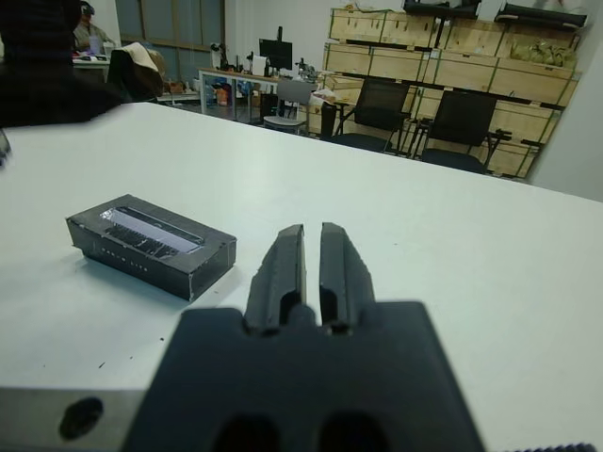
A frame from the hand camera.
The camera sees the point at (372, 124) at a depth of 266.2 centimetres.
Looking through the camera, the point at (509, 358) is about 19.0 centimetres away.
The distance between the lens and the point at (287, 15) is 367.2 centimetres.
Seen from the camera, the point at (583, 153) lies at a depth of 202.4 centimetres.
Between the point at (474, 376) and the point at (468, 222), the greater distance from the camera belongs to the point at (468, 222).
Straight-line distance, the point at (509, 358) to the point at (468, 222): 23.2 centimetres.
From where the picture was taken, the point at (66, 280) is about 19.8 centimetres away.
